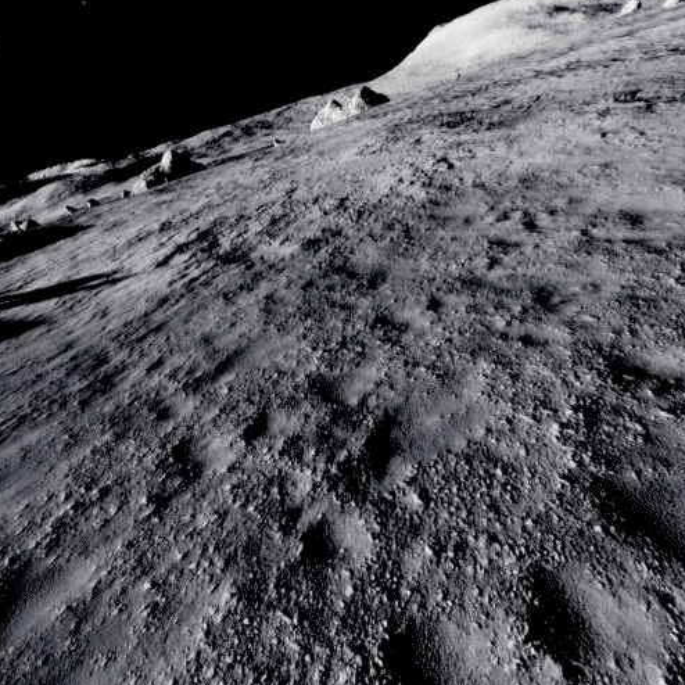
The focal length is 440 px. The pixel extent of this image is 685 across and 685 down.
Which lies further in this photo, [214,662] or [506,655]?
[214,662]

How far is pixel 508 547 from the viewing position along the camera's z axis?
3.80 m

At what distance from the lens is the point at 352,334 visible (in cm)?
820

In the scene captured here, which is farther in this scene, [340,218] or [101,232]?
[101,232]

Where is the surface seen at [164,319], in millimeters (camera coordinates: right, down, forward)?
(-4851, -672, 12099)

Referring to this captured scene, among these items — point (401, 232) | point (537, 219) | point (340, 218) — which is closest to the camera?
point (537, 219)

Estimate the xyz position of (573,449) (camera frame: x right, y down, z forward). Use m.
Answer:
(2.29, 1.04, 4.51)

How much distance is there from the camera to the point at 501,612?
3.38 metres

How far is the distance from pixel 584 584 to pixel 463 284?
634 cm

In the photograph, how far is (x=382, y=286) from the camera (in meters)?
10.1

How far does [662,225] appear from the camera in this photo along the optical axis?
879 cm

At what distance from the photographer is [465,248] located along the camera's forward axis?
10754 mm

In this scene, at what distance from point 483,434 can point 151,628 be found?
3.59 m

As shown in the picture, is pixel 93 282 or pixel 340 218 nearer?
pixel 340 218

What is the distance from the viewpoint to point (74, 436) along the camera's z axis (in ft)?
24.2

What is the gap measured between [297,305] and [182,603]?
6.98 m

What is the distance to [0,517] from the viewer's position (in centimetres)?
583

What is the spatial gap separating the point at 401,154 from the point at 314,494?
85.5 ft

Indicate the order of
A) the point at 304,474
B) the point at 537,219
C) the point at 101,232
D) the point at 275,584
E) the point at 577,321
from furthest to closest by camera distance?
the point at 101,232 > the point at 537,219 > the point at 577,321 > the point at 304,474 > the point at 275,584

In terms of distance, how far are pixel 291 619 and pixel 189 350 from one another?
6854 mm

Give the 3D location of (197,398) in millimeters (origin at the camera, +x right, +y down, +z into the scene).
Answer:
(-2418, 901, 7536)

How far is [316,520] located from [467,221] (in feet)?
34.0

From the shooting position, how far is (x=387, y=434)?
544cm
